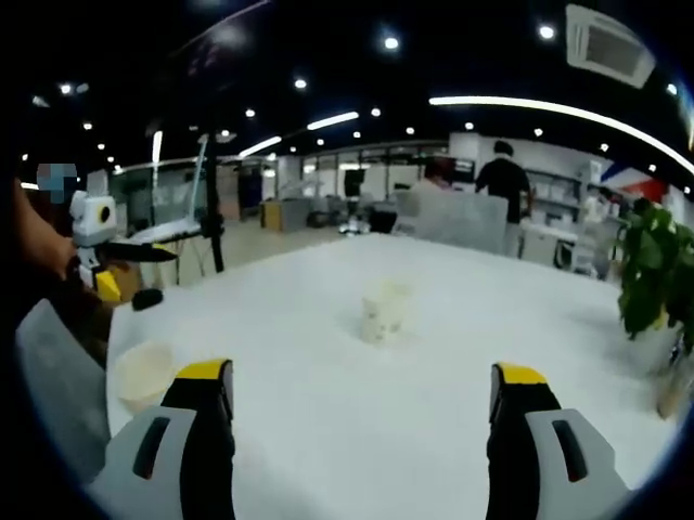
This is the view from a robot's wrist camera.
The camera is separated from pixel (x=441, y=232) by 1.032 m.
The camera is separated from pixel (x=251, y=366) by 0.272 m.
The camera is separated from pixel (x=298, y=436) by 0.179 m.
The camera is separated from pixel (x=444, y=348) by 0.323 m.
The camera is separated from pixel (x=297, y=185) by 5.454 m.
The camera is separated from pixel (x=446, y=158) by 2.553 m.
